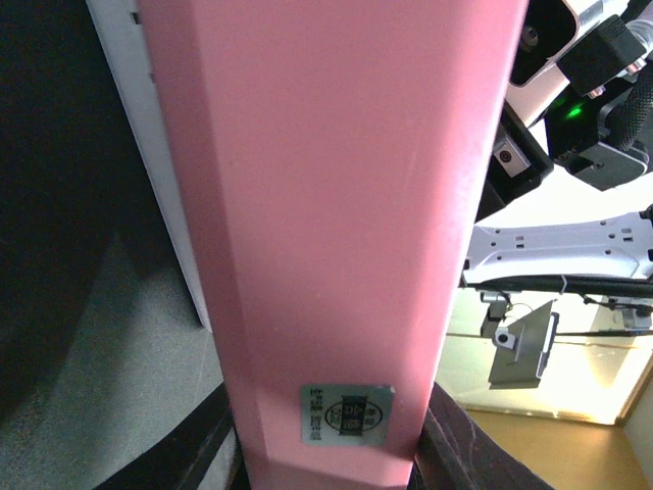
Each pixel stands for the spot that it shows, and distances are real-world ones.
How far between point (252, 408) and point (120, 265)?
65 mm

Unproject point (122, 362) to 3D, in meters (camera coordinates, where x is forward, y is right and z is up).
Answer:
(0.110, -0.057, -0.032)

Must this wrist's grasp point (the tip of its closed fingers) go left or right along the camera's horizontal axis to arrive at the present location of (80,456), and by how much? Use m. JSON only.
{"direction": "left", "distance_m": 0.061}

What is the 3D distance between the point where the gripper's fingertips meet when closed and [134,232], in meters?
0.07

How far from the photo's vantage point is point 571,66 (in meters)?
0.14

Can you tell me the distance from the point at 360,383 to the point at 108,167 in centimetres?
8.3

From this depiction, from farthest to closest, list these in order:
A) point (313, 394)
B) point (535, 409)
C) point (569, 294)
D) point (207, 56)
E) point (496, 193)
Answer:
point (535, 409), point (569, 294), point (496, 193), point (313, 394), point (207, 56)

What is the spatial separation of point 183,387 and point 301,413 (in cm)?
9.0

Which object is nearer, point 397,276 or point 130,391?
point 397,276

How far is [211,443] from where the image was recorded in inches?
2.40

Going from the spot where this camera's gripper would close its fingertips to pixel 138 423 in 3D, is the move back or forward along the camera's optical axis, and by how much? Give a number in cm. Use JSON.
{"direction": "forward", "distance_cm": 2.2}

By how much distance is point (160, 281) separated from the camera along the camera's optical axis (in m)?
0.12

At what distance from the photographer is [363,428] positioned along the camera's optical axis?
2.67 inches

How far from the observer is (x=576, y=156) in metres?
0.25

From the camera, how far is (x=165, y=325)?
0.425 feet

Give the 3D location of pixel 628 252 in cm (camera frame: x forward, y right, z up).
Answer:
(44.0, 33.4, -0.5)

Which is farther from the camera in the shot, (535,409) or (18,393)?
(535,409)

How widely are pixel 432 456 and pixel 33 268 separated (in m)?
0.09

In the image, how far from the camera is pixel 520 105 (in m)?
0.18

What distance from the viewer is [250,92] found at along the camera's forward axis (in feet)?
0.13

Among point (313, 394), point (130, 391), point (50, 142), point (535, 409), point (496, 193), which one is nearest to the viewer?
point (313, 394)

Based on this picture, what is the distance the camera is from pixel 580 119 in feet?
0.80

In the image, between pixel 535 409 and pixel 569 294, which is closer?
pixel 569 294

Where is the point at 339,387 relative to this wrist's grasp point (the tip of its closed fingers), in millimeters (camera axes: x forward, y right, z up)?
(-35, 1, 12)

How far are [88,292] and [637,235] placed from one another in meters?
0.53

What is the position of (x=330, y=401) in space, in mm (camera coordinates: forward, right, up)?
(63, 0, -24)
